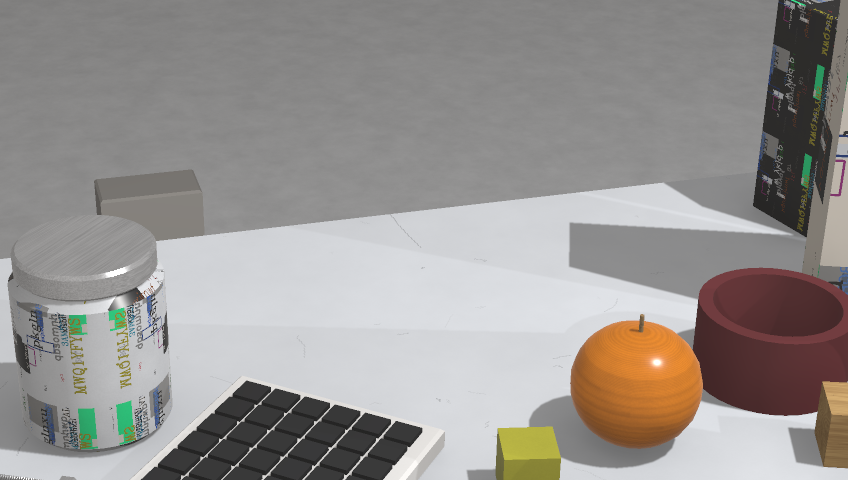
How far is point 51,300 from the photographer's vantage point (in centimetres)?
82.5

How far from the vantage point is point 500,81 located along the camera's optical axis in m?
3.581

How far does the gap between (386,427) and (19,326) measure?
0.673ft

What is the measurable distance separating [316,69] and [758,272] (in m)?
2.728

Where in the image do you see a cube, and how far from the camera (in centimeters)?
(527, 454), 82.2 centimeters

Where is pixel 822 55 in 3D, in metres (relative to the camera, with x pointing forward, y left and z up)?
(1.067, -0.270, 0.125)

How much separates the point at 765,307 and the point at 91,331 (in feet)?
1.360

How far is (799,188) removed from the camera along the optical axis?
1.116 meters

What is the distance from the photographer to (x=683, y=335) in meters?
0.994

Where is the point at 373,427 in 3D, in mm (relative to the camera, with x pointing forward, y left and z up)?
(864, 28, -103)

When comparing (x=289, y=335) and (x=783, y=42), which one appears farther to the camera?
(x=783, y=42)

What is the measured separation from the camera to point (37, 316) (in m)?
0.827

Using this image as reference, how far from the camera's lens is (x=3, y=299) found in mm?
1019

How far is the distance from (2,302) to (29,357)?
183 millimetres

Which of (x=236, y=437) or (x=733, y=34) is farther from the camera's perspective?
(x=733, y=34)

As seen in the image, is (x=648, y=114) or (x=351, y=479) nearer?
(x=351, y=479)

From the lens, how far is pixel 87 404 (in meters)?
0.847

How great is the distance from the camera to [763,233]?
112.6 centimetres
